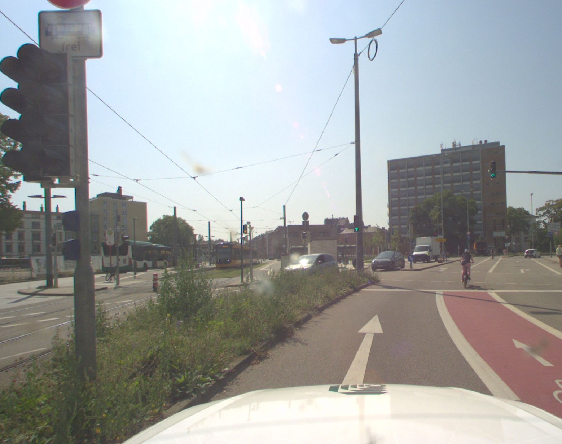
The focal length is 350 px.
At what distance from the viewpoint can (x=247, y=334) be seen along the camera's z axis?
5659 mm

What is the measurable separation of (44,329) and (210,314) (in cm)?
381

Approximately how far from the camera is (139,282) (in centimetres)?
2478

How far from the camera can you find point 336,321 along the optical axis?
7330mm

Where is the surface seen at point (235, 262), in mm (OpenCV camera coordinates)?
(-5360, 5266, 47145)

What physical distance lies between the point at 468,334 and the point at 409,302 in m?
4.16

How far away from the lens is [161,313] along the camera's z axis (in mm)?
6986

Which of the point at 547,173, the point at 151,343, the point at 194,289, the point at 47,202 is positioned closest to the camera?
the point at 151,343

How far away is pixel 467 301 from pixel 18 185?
55504 millimetres

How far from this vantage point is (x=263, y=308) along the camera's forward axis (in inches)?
258

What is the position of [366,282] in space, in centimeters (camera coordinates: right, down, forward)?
(386, 265, 1491)

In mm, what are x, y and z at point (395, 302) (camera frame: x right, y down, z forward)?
(3381, 2335, 9660)

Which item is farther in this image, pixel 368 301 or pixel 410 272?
pixel 410 272

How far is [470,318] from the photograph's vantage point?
706 cm

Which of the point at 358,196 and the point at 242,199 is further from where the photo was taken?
the point at 242,199

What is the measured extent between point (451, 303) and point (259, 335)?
6.36 metres

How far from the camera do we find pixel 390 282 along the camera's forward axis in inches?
616

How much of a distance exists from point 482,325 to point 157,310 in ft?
20.4

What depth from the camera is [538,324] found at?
6.14m

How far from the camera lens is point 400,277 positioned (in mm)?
18781

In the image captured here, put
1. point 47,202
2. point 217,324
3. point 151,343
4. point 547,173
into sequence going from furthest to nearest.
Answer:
point 47,202 > point 547,173 > point 217,324 > point 151,343

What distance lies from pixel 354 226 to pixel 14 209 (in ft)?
158
